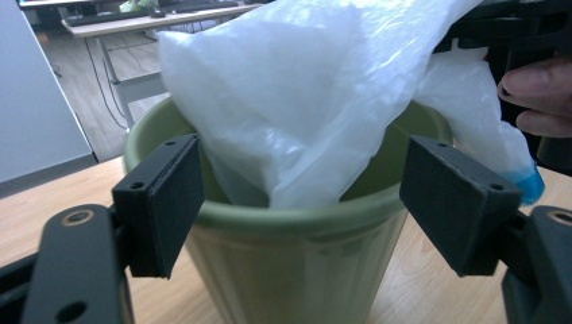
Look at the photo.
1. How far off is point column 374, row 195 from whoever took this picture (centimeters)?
13.5 centimeters
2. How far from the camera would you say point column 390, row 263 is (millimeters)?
329 millimeters
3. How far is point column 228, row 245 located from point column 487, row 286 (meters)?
0.293 meters
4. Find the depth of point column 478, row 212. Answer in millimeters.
71 millimeters
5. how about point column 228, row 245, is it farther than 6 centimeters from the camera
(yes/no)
Yes
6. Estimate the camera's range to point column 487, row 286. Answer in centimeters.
29.7 centimeters
